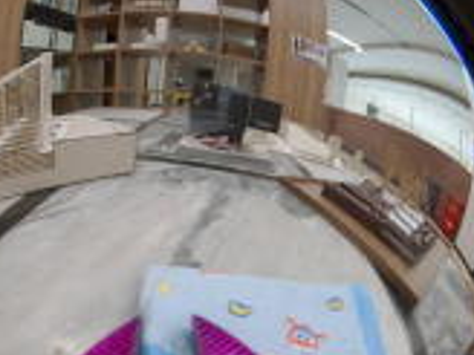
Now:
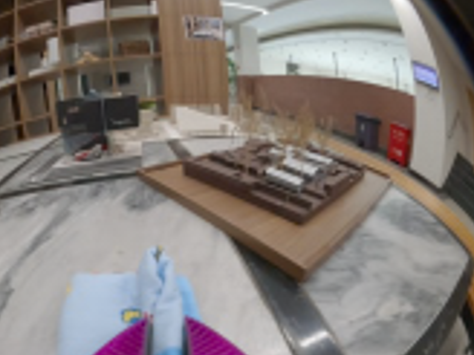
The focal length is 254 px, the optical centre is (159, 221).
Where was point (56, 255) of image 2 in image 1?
[236, 238]
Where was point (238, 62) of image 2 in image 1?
[325, 90]
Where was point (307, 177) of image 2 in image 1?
[412, 230]
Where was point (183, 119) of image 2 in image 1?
[295, 137]
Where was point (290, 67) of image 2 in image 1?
[370, 110]
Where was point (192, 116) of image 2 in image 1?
[302, 137]
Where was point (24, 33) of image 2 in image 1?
[133, 5]
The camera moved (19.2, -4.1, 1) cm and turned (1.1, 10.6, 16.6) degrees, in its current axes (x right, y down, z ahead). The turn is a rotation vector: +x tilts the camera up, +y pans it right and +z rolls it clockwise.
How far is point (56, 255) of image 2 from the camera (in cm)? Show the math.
Same point in image 1: (236, 238)
Lens distortion: too large to triangulate
Estimated depth ≈ 33.7 cm
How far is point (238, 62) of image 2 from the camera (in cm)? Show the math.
Same point in image 1: (325, 90)
Lens distortion: too large to triangulate
Estimated depth ≈ 578.9 cm
